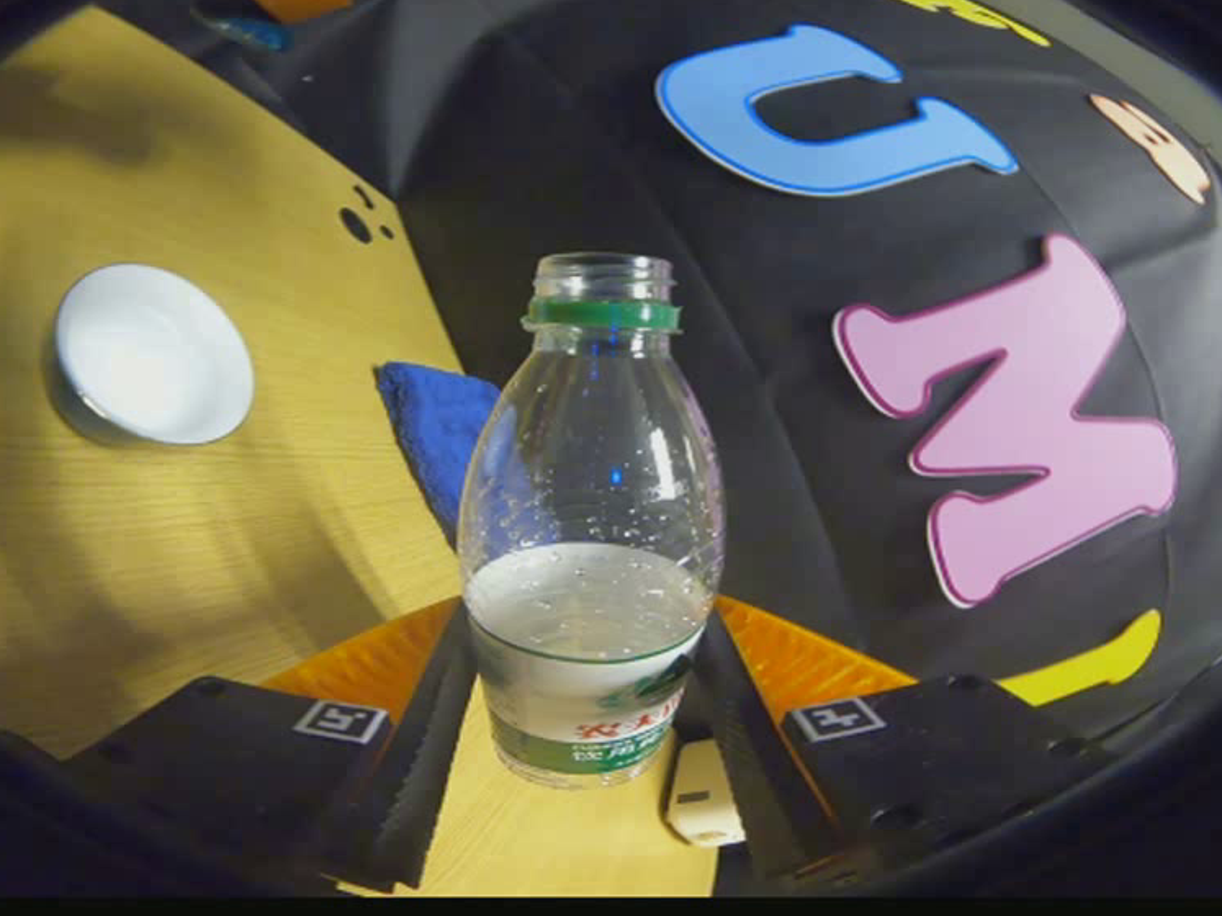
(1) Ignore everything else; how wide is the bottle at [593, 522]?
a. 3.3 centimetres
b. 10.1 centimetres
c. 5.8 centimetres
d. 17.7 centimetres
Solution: c
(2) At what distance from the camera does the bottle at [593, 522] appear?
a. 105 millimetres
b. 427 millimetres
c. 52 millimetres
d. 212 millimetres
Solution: a
